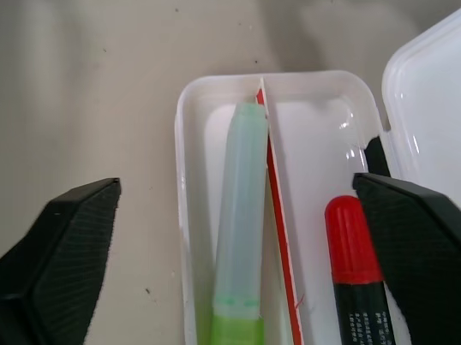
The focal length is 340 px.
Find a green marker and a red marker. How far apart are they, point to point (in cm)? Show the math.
Green marker: at (237, 324), depth: about 12.1 cm
Red marker: at (359, 291), depth: about 13.0 cm
Difference across the image: about 4.8 cm
Depth difference = 13.0 - 12.1 = 0.9 cm
Straight-line distance = sqrt(difference across the image^2 + depth difference^2) = sqrt(4.8^2 + 0.9^2) = 4.9 cm
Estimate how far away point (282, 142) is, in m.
0.165
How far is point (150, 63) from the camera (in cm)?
17.9
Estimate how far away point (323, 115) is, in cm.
17.1
